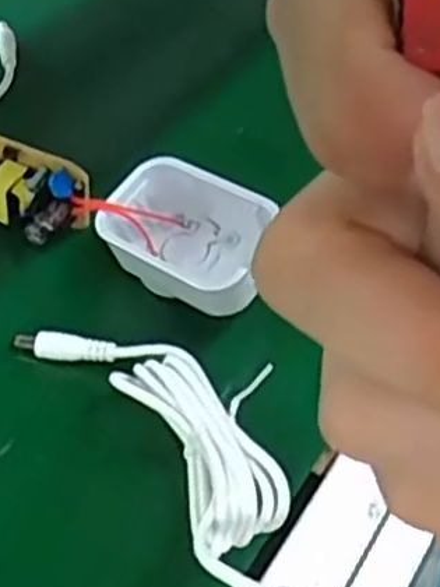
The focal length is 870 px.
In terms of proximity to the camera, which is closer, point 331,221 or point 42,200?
point 331,221

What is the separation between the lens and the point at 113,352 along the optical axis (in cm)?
32.9

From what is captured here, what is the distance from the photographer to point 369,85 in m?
0.111

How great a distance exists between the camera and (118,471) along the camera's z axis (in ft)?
0.945

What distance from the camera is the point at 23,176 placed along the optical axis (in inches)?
14.03

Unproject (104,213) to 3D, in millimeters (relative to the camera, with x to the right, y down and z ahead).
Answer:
(-46, -32, 345)

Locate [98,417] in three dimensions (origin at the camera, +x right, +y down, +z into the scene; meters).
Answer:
(-0.042, 0.042, 0.311)

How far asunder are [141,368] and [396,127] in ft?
0.704

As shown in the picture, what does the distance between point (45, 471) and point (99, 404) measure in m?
0.029

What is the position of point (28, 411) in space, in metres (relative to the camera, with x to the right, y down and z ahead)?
(-0.070, 0.043, 0.328)

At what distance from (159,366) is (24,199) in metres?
0.096

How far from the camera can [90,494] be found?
0.934ft

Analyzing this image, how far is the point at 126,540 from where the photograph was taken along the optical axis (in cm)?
27.0

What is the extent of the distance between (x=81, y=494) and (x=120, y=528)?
21 mm

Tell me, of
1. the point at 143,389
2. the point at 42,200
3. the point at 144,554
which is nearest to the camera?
the point at 144,554

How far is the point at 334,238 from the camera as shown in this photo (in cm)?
12.6

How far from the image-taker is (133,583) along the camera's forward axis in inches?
10.39

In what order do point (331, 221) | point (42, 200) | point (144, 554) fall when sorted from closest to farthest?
point (331, 221), point (144, 554), point (42, 200)

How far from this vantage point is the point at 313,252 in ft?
0.411

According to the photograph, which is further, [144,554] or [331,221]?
[144,554]

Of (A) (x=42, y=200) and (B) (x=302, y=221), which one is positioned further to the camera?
(A) (x=42, y=200)

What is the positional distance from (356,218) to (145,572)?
0.170 m
